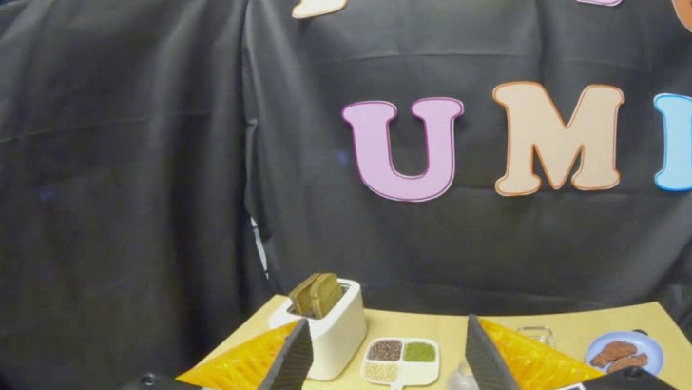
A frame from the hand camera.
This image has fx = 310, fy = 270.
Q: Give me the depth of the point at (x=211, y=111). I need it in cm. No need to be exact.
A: Approx. 84 cm.
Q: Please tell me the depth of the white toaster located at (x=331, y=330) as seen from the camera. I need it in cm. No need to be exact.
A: Approx. 50 cm.
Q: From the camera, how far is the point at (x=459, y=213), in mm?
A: Approx. 742 mm.
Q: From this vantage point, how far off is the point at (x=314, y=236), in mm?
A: Approx. 908 mm.
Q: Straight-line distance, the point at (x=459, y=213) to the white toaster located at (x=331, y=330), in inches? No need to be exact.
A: Approx. 18 in.
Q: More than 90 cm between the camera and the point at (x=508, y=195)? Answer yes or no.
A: No.
